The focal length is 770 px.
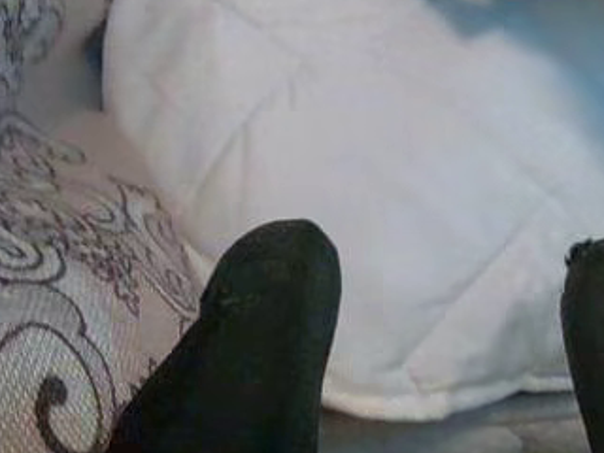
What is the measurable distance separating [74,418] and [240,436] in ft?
0.30

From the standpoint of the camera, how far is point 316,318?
85mm

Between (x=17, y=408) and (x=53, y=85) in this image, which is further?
(x=53, y=85)

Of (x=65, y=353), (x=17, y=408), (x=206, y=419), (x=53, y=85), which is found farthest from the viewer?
(x=53, y=85)

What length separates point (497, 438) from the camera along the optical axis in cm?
33.9

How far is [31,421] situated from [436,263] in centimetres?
17.5

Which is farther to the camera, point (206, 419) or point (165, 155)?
point (165, 155)

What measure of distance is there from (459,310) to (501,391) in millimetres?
38

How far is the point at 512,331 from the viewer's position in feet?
0.93

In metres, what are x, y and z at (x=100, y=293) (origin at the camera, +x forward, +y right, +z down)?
(0.194, -0.048, 0.016)

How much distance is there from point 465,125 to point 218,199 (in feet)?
0.32

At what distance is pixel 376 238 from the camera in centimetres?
28.3

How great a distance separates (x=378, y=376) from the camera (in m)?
0.28

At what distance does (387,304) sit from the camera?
0.28 m

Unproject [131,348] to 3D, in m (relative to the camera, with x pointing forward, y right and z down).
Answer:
(0.190, -0.040, 0.029)

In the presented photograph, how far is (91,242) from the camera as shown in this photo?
0.22m

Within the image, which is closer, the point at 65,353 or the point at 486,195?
the point at 65,353

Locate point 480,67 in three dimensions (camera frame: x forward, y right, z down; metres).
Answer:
(0.305, 0.071, -0.064)

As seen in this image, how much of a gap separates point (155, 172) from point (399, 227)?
0.10 meters

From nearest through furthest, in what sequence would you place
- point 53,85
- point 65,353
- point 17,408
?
point 17,408 → point 65,353 → point 53,85

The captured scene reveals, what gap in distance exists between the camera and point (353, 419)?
0.909 feet

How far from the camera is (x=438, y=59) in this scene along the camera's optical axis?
307 millimetres

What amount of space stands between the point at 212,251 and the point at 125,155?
52 millimetres
